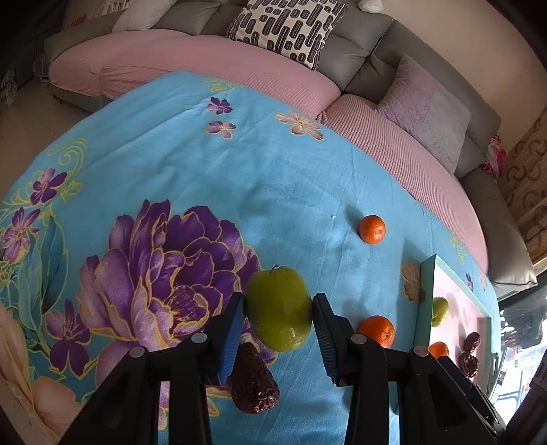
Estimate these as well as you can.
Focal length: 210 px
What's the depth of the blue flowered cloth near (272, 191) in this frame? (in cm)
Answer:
Maybe 23.3 cm.
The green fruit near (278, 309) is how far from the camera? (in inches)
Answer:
I'd estimate 3.9 in.
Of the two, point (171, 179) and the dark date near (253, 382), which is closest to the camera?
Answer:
The closer one is the dark date near (253, 382).
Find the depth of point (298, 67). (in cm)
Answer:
It's roughly 57.8 cm from the lens.
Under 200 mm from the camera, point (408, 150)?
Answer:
no
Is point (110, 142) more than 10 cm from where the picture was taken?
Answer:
yes
